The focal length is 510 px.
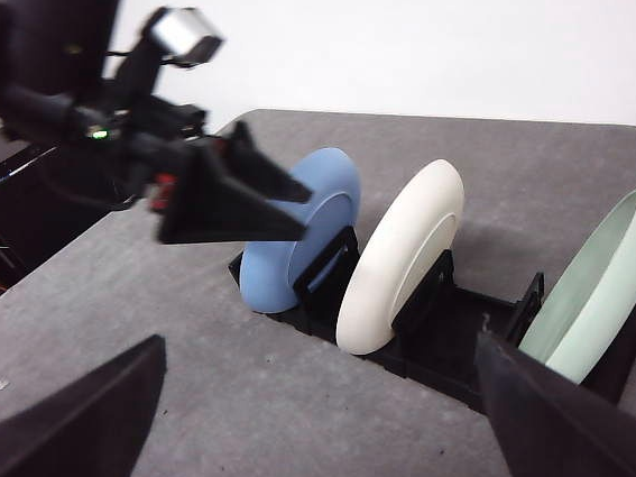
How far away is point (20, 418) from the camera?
0.085 metres

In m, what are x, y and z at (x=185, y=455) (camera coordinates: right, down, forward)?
(-0.130, 0.213, 0.506)

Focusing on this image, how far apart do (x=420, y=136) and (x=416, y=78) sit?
99 mm

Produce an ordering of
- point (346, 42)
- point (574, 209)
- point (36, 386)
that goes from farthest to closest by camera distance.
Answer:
1. point (346, 42)
2. point (36, 386)
3. point (574, 209)

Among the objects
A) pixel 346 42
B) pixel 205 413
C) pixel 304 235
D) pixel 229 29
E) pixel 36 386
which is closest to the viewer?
pixel 304 235

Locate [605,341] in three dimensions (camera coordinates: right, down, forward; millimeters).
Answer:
(169, 61, 301)

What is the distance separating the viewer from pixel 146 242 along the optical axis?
84.8 cm

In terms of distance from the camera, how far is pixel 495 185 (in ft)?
2.214

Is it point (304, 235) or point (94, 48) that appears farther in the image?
point (304, 235)

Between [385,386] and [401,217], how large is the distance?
0.186 meters

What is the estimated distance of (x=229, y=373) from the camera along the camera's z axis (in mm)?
572

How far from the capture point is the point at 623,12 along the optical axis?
604 millimetres

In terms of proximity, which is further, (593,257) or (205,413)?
(205,413)

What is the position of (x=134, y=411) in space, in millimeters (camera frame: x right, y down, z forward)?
(-38, 35, 106)

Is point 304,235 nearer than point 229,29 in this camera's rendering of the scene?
Yes

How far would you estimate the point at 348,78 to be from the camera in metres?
0.925

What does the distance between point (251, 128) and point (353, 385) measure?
70.3 cm

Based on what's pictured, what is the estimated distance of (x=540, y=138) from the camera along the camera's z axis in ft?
2.374

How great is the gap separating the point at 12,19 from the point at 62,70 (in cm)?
3.5

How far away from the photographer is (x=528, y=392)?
9.8 cm

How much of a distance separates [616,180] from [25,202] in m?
1.583

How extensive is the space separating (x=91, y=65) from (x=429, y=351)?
15.03 inches

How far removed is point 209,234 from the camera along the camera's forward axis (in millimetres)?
331
